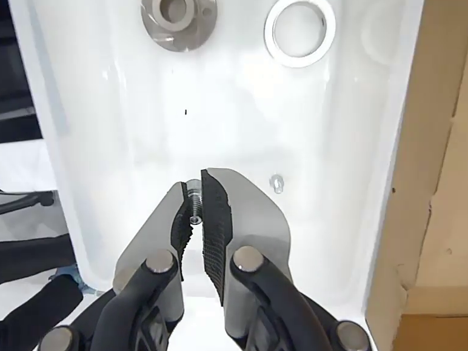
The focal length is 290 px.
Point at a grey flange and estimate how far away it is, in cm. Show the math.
Pixel: (179, 10)
Edge pixels: (141, 8), (216, 8)
Apparent size = 216 − 141 = 75 px
Actual size ≈ 5.4 cm
Depth = focal length × actual size ÷ apparent size = 290 × 5.4 ÷ 75 = 20.9 cm
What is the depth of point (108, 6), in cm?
22.0
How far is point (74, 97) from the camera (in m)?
0.256
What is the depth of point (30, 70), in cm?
16.0
